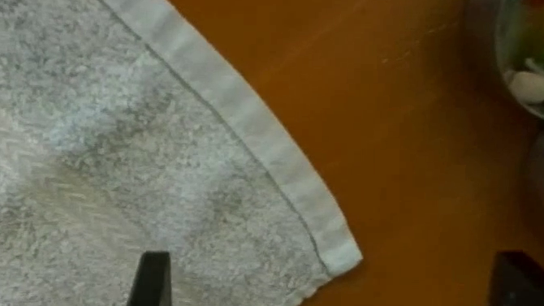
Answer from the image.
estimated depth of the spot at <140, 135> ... 21cm
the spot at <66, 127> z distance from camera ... 20cm
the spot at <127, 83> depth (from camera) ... 20cm
